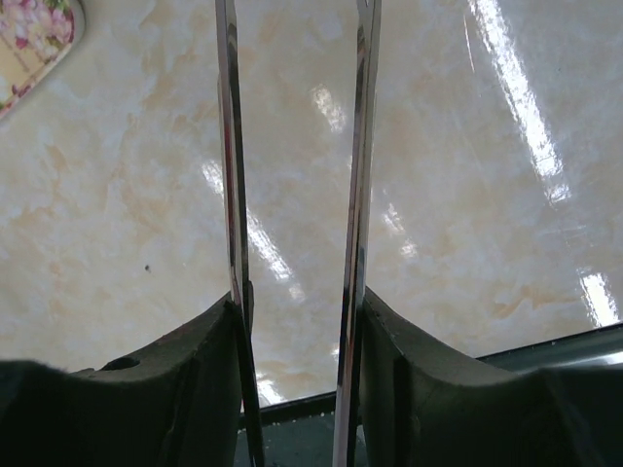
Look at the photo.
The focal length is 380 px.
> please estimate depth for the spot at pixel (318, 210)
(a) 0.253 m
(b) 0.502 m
a
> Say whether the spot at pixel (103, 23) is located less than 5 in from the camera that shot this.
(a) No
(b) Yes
a
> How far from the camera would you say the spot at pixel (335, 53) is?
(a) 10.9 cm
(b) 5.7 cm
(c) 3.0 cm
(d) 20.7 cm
d
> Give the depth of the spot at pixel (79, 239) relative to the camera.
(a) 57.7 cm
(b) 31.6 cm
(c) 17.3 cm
b
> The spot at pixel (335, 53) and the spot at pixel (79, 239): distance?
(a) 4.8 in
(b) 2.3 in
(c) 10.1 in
c
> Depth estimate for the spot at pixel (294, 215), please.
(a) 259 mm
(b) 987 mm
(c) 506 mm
a
